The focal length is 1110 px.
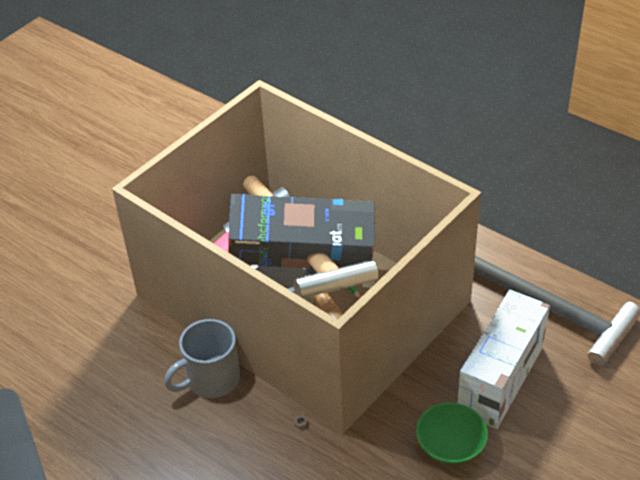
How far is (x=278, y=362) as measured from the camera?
1494 mm

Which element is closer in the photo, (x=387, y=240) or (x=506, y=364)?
(x=506, y=364)

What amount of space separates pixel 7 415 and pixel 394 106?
2.103 meters

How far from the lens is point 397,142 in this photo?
3.295m

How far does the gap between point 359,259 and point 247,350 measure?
20.0 centimetres

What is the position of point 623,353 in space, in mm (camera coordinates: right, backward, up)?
(427, -1568, -160)

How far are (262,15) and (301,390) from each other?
247.9 cm

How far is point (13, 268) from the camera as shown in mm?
1727

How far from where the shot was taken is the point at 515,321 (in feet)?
4.911

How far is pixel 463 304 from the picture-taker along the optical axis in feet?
5.343

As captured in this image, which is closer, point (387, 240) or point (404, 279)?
point (404, 279)

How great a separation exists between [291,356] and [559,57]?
7.737 ft

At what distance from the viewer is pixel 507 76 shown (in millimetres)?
3494

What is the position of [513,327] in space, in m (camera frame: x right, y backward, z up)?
(0.259, -1.490, -0.117)

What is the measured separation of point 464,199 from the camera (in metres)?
1.480

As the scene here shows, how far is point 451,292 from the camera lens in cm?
156.9

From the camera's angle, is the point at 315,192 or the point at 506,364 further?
the point at 315,192
